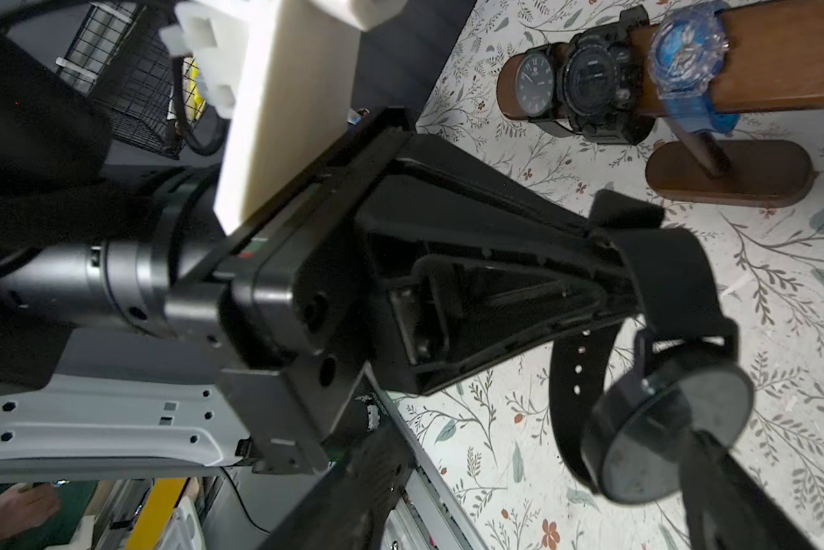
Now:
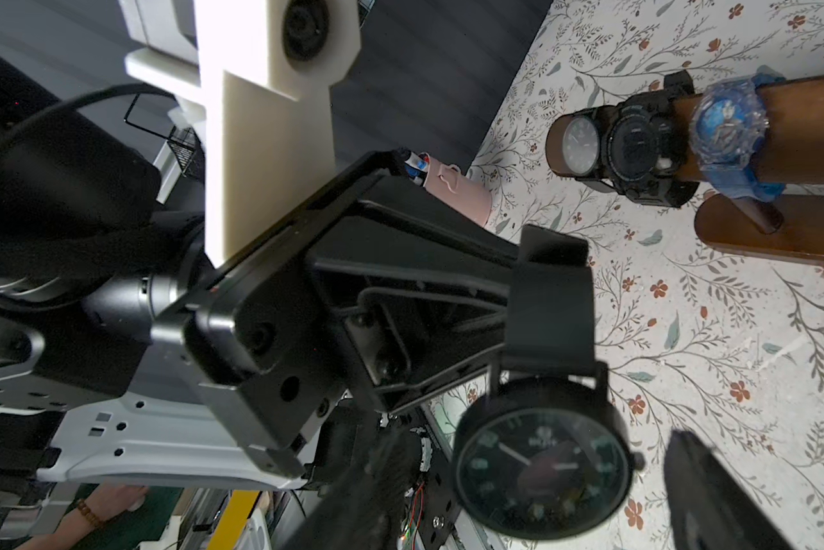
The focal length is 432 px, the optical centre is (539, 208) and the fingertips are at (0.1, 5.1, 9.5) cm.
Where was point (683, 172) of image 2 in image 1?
[641, 105]
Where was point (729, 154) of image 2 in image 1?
[688, 80]
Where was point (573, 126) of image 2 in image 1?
[526, 64]
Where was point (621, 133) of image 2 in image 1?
[577, 66]
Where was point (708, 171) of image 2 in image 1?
[667, 100]
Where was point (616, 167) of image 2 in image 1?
[572, 103]
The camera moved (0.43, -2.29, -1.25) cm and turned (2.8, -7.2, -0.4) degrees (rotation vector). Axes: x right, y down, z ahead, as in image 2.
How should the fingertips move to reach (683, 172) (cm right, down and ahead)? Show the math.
Match in image 1: (641, 105)
Lens distortion: small, but non-square pixels can throw off triangulation
Depth ~ 25.3 cm
Right of the camera = (x - centre x) * depth / focal length = (683 - 539) * 25.3 / 432 = 8.4 cm
Down from the camera = (y - centre y) * depth / focal length = (172 - 208) * 25.3 / 432 = -2.1 cm
Offset = (right, down, depth) - fingertips = (8.4, -2.1, 25.3) - (0.1, 5.1, 9.5) = (8.3, -7.2, 15.8) cm
Would closing now pinch that exact spot? no
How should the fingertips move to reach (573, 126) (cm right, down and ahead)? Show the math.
Match in image 1: (526, 64)
Lens distortion: small, but non-square pixels can throw off triangulation
Depth ~ 31.4 cm
Right of the camera ~ 2.5 cm
Down from the camera ~ -5.6 cm
Offset = (right, down, depth) - fingertips = (2.5, -5.6, 31.4) - (0.1, 5.1, 9.5) = (2.4, -10.7, 21.9) cm
Would closing now pinch that exact spot? no
